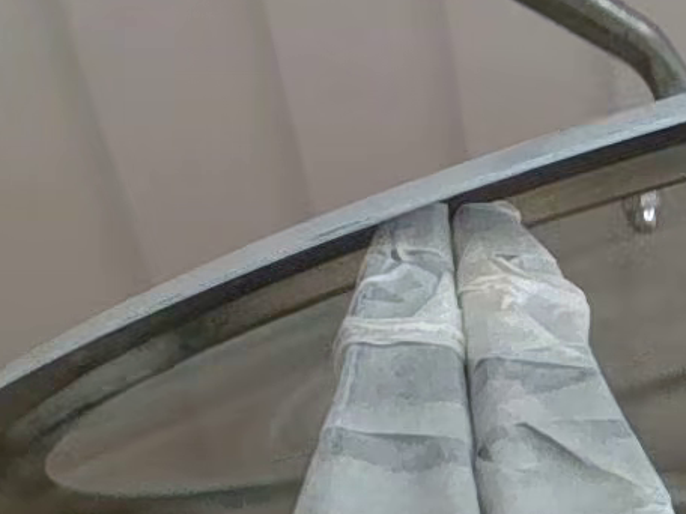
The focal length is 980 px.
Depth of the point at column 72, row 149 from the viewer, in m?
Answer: I'd estimate 0.391 metres.
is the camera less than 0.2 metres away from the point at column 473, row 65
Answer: no
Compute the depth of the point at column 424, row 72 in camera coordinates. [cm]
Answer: The depth is 41.4 centimetres.
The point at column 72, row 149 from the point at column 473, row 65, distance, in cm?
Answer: Roughly 16.8 centimetres in a straight line.
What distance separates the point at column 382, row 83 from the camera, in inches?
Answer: I'd estimate 16.2 inches.
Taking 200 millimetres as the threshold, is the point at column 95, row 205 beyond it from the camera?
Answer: yes
